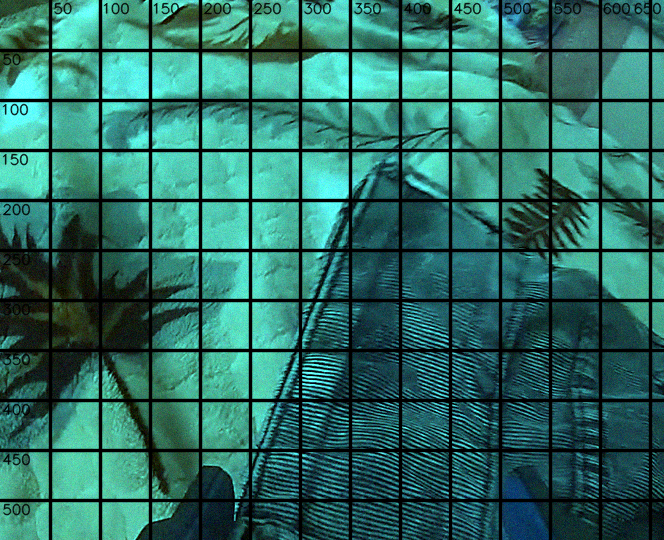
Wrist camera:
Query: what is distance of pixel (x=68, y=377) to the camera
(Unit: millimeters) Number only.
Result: 129
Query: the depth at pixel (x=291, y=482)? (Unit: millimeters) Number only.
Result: 113
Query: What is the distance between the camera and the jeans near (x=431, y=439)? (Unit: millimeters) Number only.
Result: 132
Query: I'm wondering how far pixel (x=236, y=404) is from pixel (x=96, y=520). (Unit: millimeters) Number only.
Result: 58
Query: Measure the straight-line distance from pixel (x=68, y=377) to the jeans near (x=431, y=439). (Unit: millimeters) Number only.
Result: 110
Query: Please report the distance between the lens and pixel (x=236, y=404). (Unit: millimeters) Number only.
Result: 150
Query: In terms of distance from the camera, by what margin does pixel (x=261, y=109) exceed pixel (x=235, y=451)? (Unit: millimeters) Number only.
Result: 137
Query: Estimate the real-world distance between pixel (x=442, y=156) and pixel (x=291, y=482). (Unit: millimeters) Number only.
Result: 213
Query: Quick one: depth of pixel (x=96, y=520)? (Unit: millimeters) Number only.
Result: 114
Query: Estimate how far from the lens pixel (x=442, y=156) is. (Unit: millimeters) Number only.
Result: 274
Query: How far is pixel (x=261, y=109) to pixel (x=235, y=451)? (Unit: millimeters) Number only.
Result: 203
